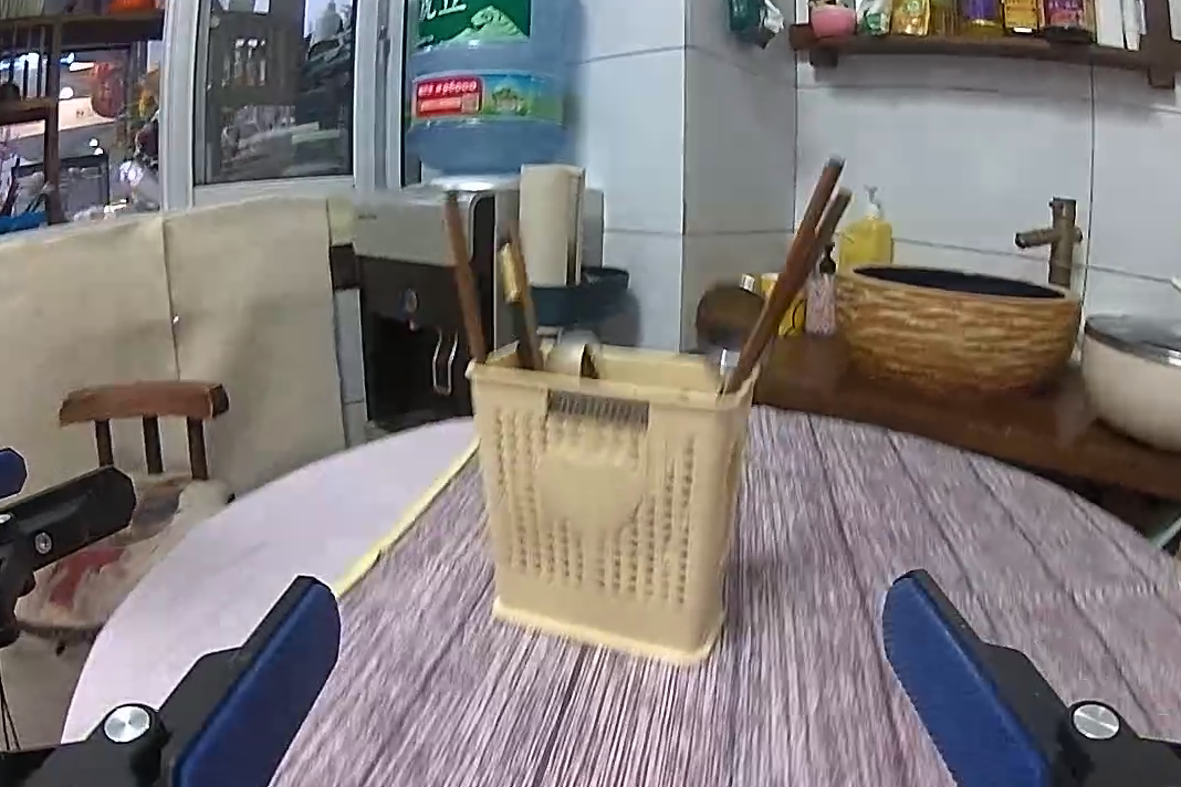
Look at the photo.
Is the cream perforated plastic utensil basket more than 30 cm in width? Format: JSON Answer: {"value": false}
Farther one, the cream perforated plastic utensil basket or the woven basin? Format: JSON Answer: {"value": "woven basin"}
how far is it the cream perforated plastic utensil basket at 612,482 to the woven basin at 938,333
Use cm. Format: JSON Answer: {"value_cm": 61.1}
